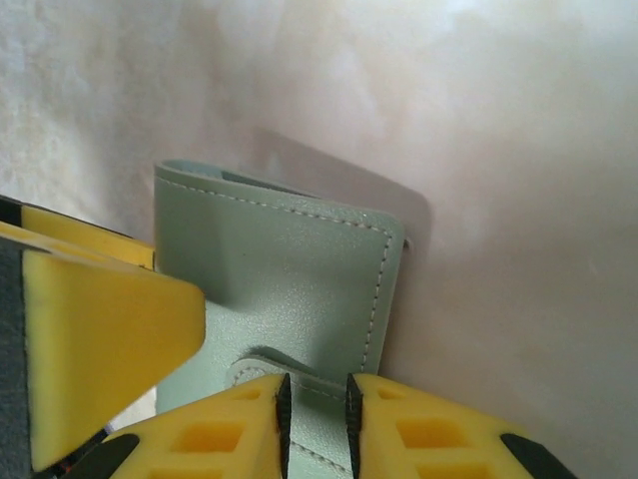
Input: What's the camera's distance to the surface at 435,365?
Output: ~9 centimetres.
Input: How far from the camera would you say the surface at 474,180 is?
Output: ~8 centimetres.
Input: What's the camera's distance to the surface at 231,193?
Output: ~10 centimetres.
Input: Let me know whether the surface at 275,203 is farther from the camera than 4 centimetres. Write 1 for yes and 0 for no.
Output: 1
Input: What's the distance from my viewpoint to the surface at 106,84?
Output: ~17 centimetres.
